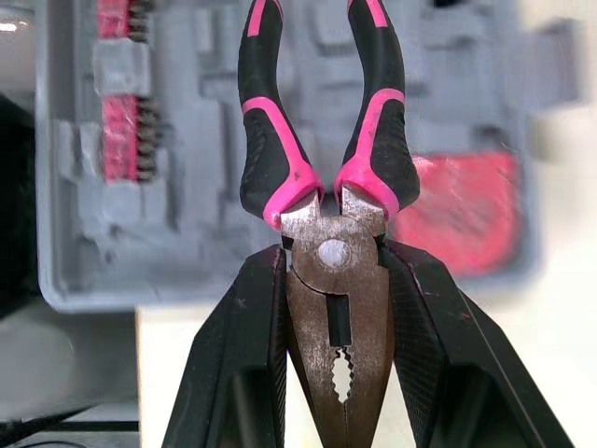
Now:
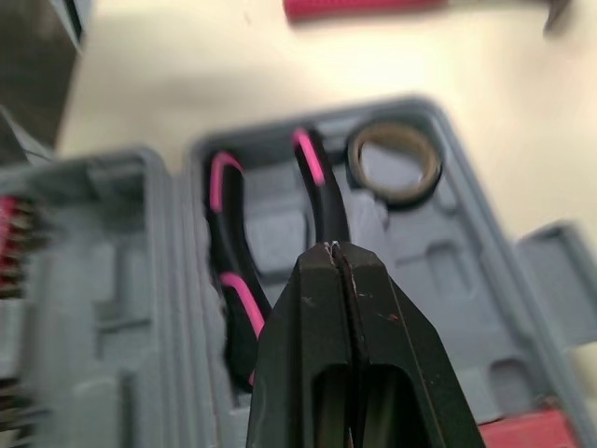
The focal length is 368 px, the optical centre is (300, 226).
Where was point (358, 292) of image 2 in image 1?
on the gripper
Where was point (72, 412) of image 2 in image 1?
[190, 124]
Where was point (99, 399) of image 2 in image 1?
[207, 118]
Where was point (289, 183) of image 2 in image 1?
out of view
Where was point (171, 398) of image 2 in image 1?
hidden
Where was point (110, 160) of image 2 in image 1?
out of view
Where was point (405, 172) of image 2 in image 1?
out of view
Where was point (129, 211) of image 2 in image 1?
out of view
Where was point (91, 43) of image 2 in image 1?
out of view
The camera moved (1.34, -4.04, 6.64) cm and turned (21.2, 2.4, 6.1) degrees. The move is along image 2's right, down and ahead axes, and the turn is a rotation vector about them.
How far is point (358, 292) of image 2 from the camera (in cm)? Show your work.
Same point in image 1: it moves with the camera, so can't triangulate
Depth by eye ≈ 6.8 cm
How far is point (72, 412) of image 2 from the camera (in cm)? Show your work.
Same point in image 1: (190, 124)
Lens distortion: small
Corrected for the turn = (190, 124) rotated by (-21.2, -2.4, -6.1) degrees = (173, 275)
Disparity in y = 275 − 412 = -137 px
Pixels from centre = 275 − 226 = 49 px
Depth = (focal length × move down − pixels from centre × move ahead) / disparity = (368 × (-4.04) − 49 × 6.64) / (-137) = (-1486.72 − 325.36) / (-137) = -1812.08 / (-137) = 13.2 cm
